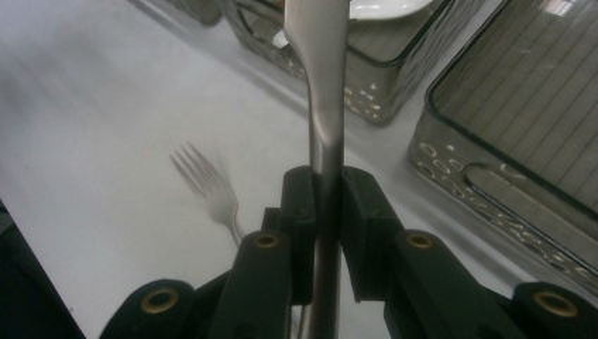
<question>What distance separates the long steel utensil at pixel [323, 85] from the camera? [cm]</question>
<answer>8.3 centimetres</answer>
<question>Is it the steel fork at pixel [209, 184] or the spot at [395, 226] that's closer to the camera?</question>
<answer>The spot at [395, 226]</answer>
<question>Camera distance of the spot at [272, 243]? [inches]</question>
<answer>2.5 inches</answer>
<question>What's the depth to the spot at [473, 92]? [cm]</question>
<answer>21.0 centimetres</answer>
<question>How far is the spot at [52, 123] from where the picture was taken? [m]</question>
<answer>0.283 metres</answer>
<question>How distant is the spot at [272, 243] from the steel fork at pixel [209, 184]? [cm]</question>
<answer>17.9 centimetres</answer>
